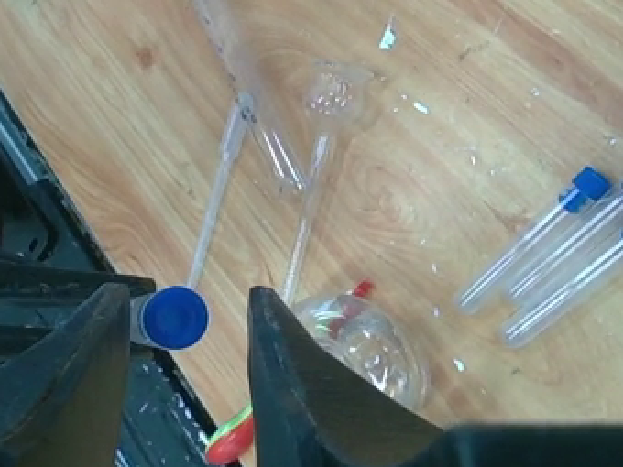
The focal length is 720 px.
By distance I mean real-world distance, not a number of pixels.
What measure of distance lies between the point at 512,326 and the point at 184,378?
0.202 meters

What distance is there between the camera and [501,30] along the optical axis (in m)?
0.343

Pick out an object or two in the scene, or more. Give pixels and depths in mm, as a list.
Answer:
- blue cap (173, 317): 143 mm
- thin rods (209, 222): 427 mm

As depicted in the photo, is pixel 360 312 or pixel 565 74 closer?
pixel 565 74

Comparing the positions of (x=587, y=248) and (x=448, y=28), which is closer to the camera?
(x=587, y=248)

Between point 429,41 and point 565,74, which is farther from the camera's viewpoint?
point 429,41

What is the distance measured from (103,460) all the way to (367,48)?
0.997ft

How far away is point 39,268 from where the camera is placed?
18.1 centimetres

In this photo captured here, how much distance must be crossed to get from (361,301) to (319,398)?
0.938ft

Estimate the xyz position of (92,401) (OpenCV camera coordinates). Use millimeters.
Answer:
(-32, 25, 102)

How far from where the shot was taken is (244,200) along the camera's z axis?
1.362ft

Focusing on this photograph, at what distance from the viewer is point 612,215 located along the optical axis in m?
0.315

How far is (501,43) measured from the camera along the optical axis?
0.343m

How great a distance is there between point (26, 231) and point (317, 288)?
24.5 centimetres

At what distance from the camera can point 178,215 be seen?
44.1 cm

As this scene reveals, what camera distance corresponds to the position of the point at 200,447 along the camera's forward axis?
42.6cm

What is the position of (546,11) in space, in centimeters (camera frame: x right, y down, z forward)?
(10.5, -10.0, 33.3)

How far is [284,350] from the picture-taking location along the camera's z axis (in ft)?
0.347
